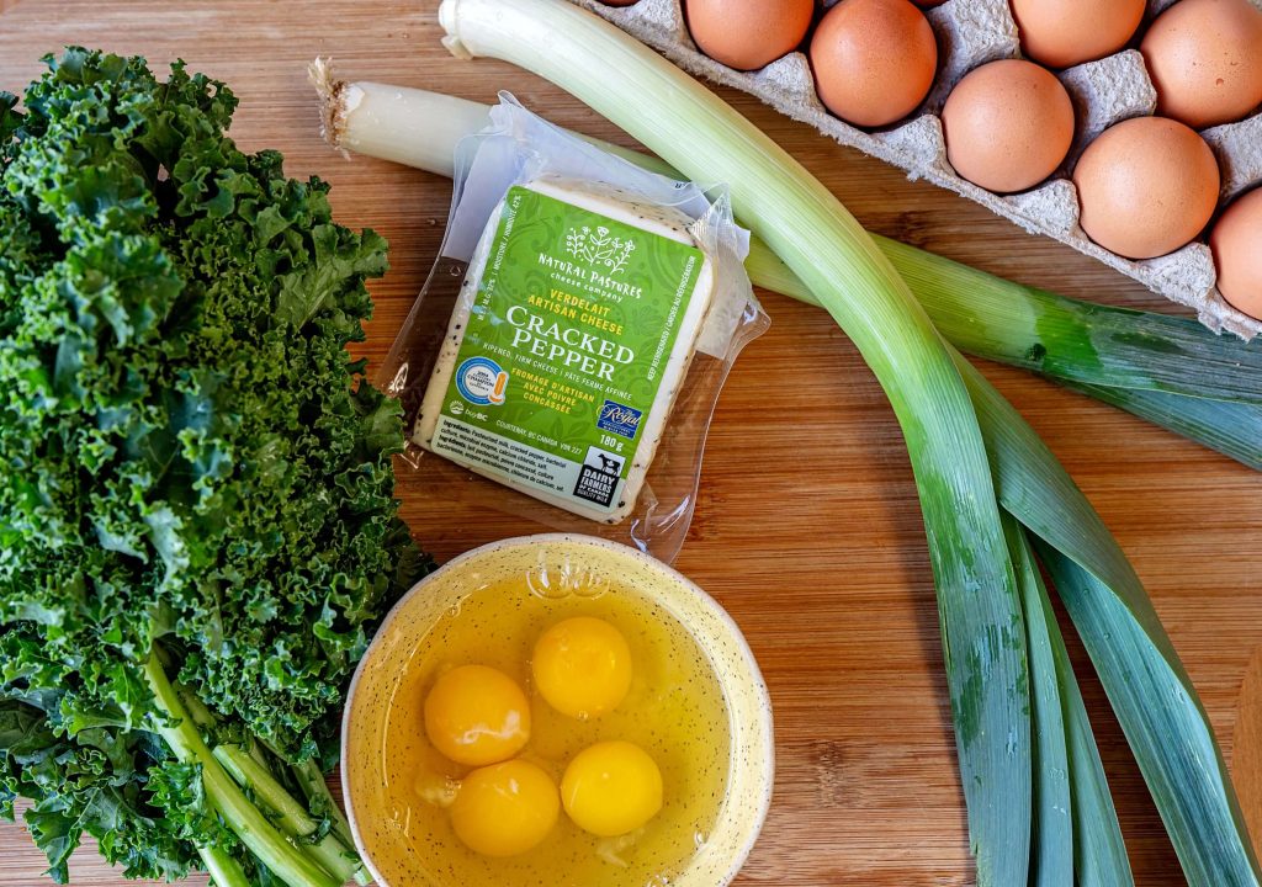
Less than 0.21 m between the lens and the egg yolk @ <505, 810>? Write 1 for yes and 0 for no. 0
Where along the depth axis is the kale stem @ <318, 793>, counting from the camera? 0.454 m
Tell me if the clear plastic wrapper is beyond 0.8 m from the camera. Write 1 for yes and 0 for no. 0
